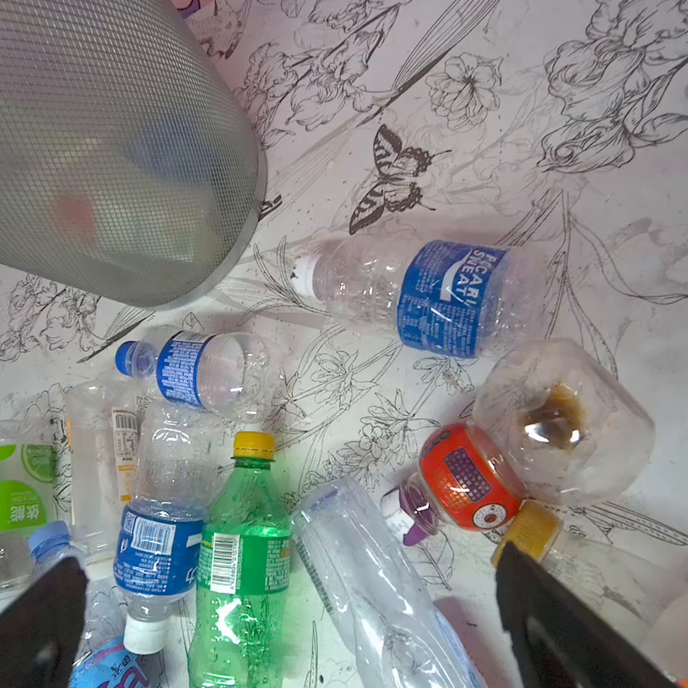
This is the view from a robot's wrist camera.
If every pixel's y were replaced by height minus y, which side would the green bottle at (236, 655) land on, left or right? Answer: left
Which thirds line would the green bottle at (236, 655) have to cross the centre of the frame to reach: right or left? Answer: right
